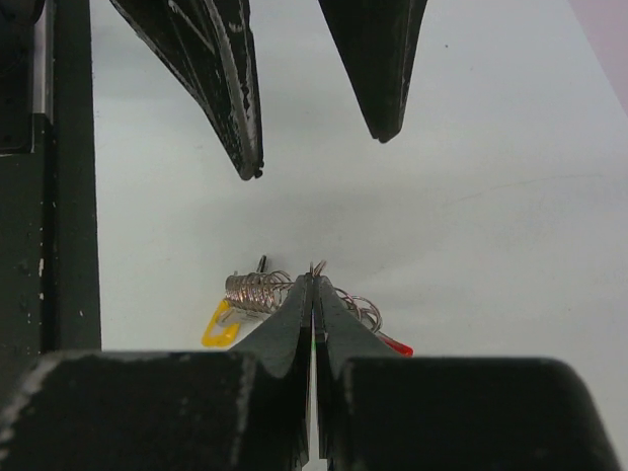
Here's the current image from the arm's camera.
Q1. Please give distance of the point at (21,197) from the point at (241,227). Measure in centimeters. Use a full sentence.
A1. Between the point at (21,197) and the point at (241,227), the distance is 18.7 centimeters.

Q2. Depth order question: does the point at (21,197) come after the point at (540,102) going away from the camera? Return a boolean.
A2. false

Q3. Please tell me the depth of the point at (288,113) as seen from the camera. Measure in centimeters. Use a full sentence.
A3. The point at (288,113) is at a depth of 44.1 centimeters.

Q4. From this vantage point, how far off is the point at (241,227), in centimeters? Use a full sentence.
A4. Seen from the camera, the point at (241,227) lies at a depth of 38.0 centimeters.

Q5. I'd like the distance from the camera to the point at (569,338). Measure in centimeters. Use a full sentence.
A5. The camera depth at the point at (569,338) is 42.2 centimeters.

Q6. For this image, determine the depth of the point at (320,101). Measure in centimeters. Use a full sentence.
A6. In this image, the depth of the point at (320,101) is roughly 45.8 centimeters.

Q7. please estimate depth for the point at (229,186)
Measure in centimeters. Use a full sentence.
A7. The camera sees the point at (229,186) at a depth of 39.1 centimeters.

